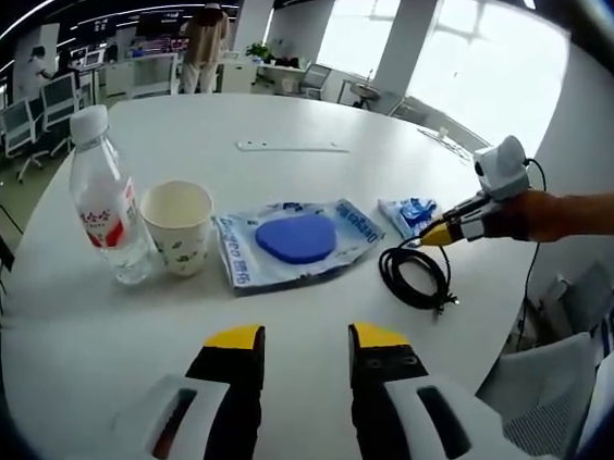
**Question:** Can you tell if the round white bench at 311,128 is more than 40 cm away from the camera? Reply YES or NO.
**Answer:** YES

**Question:** Estimate how far from the lens the spot at pixel 274,387 is. Measure in centimetres.
**Answer:** The distance from the camera to the spot at pixel 274,387 is 16.3 cm.

**Question:** In this picture, how far from the camera is the spot at pixel 177,185? Measure in centimetres.
**Answer:** Measured from the camera, the spot at pixel 177,185 is 20.2 cm away.

**Question:** Range to the spot at pixel 413,271? Measure in centimetres.
**Answer:** In this image, the depth of the spot at pixel 413,271 is roughly 30.8 cm.

